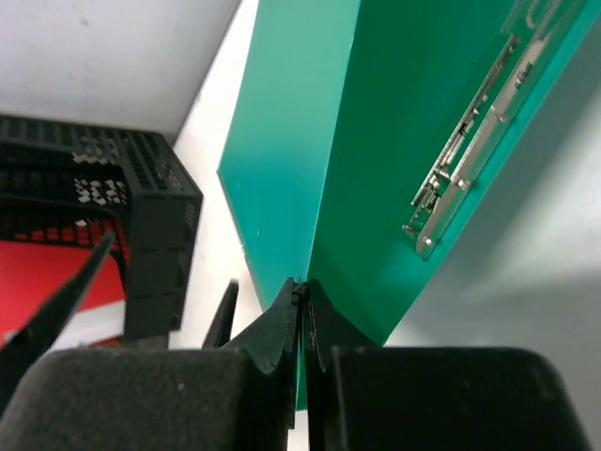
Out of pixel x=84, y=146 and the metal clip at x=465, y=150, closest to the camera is the metal clip at x=465, y=150.
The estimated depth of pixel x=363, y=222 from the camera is 14.0cm.
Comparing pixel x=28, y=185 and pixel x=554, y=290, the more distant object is pixel x=28, y=185.
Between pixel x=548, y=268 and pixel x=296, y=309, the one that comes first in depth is pixel x=296, y=309.
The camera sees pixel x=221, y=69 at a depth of 44.2cm.
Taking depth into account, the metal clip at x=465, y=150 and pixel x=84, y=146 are 56.5cm apart.
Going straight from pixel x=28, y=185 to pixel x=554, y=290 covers 72.3cm.
